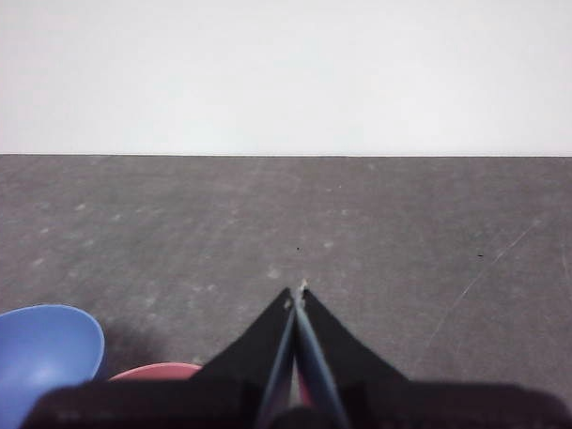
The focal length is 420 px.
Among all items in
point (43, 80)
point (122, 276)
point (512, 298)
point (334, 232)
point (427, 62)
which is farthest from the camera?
point (43, 80)

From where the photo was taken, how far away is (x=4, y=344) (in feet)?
1.263

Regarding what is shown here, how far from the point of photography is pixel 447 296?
1.502 feet

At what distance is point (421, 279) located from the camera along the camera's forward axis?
1.586ft

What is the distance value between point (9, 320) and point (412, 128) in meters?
0.640

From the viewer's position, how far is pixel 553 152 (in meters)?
0.725

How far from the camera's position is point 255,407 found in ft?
0.228

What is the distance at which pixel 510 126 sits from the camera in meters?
0.713

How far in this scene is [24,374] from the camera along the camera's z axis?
0.390 metres

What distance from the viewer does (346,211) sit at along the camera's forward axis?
0.620 meters

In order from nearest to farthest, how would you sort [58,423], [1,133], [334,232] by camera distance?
[58,423], [334,232], [1,133]

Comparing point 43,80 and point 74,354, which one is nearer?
point 74,354

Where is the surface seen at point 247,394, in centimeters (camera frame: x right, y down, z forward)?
(-0.6, 2.6, 6.2)

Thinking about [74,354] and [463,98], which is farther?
[463,98]

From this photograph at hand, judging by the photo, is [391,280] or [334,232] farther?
[334,232]

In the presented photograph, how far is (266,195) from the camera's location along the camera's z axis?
676 millimetres

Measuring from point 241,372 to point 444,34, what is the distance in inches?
27.62

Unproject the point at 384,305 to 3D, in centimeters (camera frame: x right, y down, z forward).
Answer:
(10.6, 9.8, 45.4)

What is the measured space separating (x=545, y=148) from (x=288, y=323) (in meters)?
0.775

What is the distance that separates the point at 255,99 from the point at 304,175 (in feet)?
0.546

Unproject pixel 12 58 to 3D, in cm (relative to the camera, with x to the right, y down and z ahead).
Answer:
(-50.3, -28.7, 79.3)

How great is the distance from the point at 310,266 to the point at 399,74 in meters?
0.379

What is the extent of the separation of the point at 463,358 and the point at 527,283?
139 millimetres
